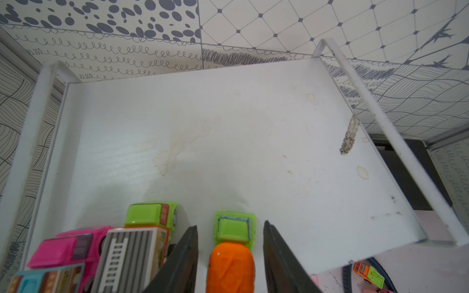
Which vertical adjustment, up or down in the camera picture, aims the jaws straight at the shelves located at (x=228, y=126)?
In the picture, up.
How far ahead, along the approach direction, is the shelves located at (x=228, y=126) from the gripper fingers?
0.087 m in the pointing direction.
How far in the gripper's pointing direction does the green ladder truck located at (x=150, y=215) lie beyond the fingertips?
0.007 m ahead.
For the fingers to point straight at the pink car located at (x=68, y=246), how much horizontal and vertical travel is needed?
0.089 m to the left and 0.000 m down, then it's aligned.
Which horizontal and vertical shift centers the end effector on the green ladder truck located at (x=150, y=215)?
0.049 m to the left and 0.007 m up, then it's aligned.
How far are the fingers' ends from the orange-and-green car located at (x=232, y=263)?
That's about 0.015 m.
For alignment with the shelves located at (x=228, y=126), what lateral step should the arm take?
My estimate is 0.003 m to the left.
